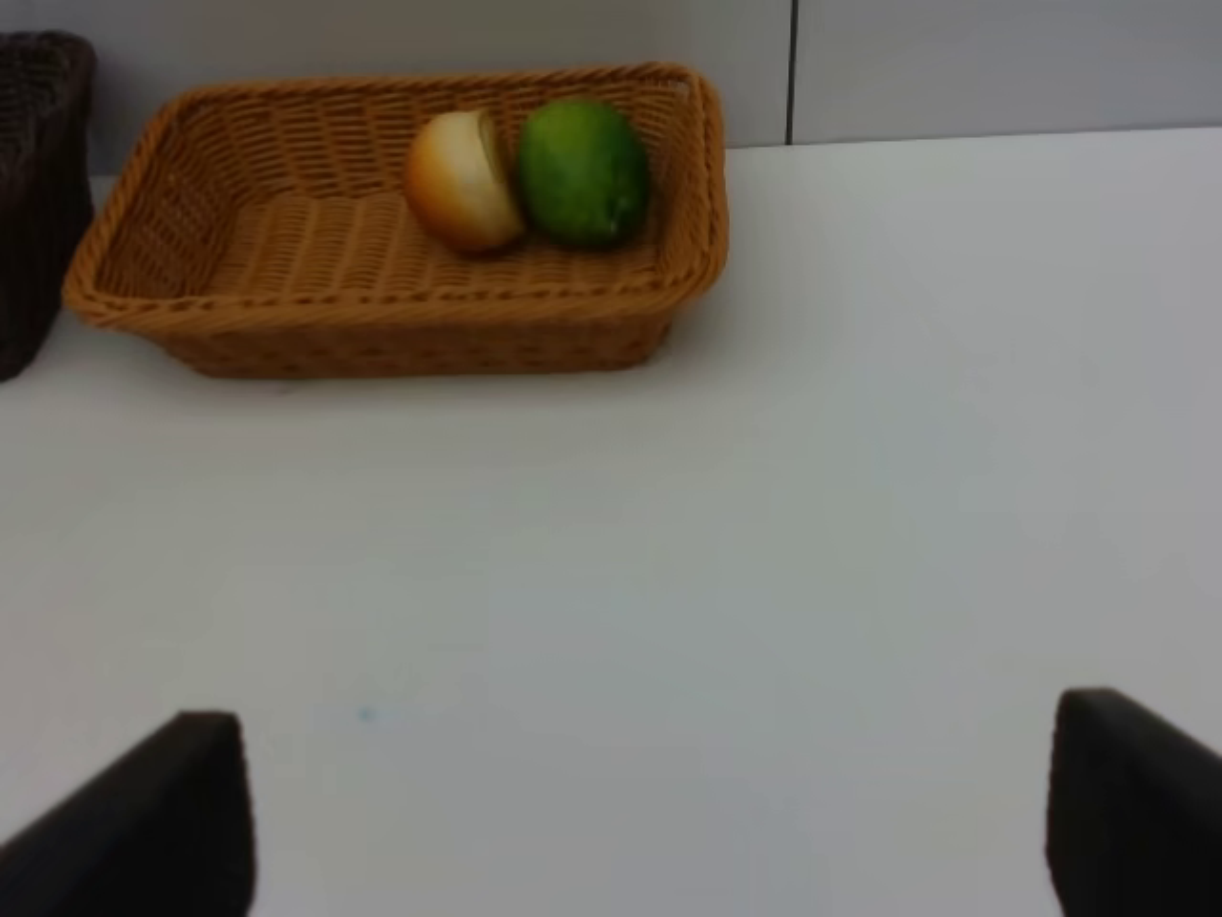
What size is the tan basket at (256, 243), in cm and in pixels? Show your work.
True size ≈ 27.7 cm
Edges: (84, 240), (727, 213)
Size in the image = √((727 − 84)² + (240 − 213)²) = 644 px
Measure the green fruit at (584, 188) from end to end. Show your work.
True size ≈ 6.7 cm
Edges: (584, 100), (584, 245)
Size in the image = 245 − 100 = 145 px
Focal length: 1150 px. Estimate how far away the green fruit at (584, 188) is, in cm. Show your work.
Distance from the camera = focal length × true size ÷ size in the image = 1150 × 6.7 ÷ 145 = 53.1 cm
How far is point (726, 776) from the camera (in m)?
0.375
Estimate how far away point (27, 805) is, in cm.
38.7
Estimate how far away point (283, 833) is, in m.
0.373
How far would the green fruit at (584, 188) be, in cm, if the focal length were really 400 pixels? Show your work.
Distance from the camera = focal length × true size ÷ size in the image = 400 × 6.7 ÷ 145 = 18.5 cm
